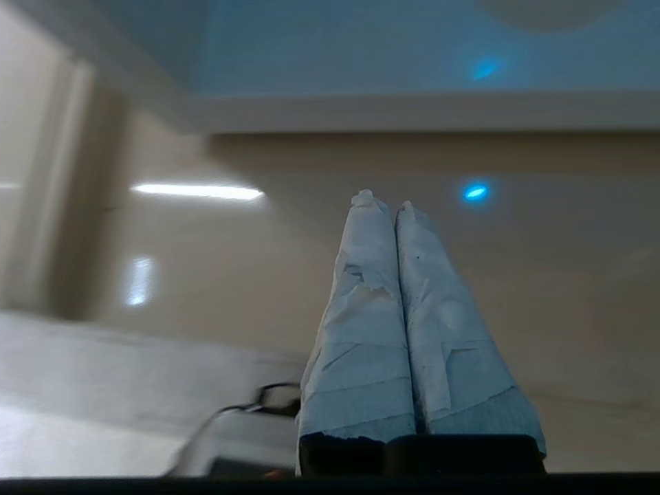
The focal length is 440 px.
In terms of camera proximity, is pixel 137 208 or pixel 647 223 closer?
pixel 647 223

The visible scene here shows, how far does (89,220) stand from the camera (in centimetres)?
27.0

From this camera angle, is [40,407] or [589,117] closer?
[589,117]

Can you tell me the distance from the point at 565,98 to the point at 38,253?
0.933ft

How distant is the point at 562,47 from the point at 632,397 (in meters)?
0.15

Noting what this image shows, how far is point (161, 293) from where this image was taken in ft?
0.88

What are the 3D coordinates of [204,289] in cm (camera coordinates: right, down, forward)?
(-7.2, 2.4, 26.2)

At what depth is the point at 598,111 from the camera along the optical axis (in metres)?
0.18

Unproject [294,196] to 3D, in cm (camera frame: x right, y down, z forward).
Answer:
(-2.0, -2.9, 25.4)

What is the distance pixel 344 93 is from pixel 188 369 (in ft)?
0.57

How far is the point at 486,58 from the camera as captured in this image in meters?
0.18

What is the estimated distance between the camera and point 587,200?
8.17 inches

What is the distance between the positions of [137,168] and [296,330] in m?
0.15

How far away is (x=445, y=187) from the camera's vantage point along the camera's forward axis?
229 mm

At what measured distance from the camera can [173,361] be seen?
0.26 m

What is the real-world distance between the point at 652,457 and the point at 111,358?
0.947 feet

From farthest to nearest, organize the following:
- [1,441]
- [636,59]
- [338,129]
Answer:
[1,441] → [338,129] → [636,59]

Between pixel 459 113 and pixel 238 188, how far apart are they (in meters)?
0.13

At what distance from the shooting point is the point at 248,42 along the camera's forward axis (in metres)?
0.22

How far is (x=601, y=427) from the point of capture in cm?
19.4

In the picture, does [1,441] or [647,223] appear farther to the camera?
[1,441]

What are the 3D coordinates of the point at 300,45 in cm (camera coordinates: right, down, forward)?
(-1.4, -9.5, 21.1)

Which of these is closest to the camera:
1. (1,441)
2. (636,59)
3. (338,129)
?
(636,59)
